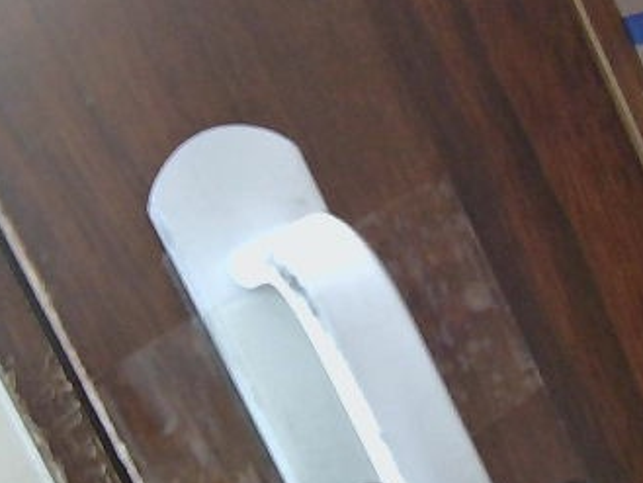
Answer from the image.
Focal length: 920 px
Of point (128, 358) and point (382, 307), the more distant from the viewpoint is point (128, 358).
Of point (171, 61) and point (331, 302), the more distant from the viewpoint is point (171, 61).
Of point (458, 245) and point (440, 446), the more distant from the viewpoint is point (458, 245).
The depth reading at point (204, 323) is 16.1 centimeters.
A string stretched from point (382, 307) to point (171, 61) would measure 6.2 centimeters.
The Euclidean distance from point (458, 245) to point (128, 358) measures 6.6 centimeters.
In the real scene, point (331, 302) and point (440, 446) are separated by 2.7 centimeters, point to point.
